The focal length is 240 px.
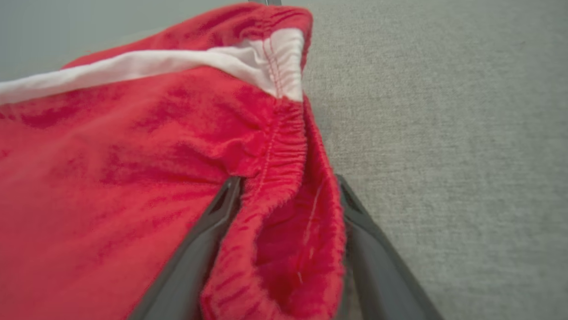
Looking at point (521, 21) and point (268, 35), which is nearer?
point (268, 35)

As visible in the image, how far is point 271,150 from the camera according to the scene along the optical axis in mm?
95

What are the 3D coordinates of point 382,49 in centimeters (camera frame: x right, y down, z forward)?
(6.1, -6.8, 14.9)

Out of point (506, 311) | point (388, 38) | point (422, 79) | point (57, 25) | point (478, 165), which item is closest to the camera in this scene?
point (506, 311)

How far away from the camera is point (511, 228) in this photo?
78 millimetres

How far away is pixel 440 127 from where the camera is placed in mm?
106

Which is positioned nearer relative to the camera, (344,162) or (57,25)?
(344,162)

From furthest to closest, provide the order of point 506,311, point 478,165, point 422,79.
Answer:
point 422,79
point 478,165
point 506,311

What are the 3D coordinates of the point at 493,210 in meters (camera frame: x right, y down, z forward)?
(0.072, 0.017, 0.082)

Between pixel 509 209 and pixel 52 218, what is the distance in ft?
0.573

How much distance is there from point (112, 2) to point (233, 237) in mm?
745

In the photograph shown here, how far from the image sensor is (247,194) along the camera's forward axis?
9.0 cm

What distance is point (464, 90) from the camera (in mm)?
116

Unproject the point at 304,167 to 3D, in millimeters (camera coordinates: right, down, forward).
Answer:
(8, 3, 92)

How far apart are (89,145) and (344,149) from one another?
11.1 centimetres

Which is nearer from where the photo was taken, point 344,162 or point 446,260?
point 446,260

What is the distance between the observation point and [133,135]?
0.097m

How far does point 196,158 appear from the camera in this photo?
0.325 ft

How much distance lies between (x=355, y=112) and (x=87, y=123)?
0.128 metres

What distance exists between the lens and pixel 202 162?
0.100 meters

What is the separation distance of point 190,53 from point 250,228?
79mm

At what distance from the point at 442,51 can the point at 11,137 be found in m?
0.245

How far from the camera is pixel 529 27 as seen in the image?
14.0 centimetres
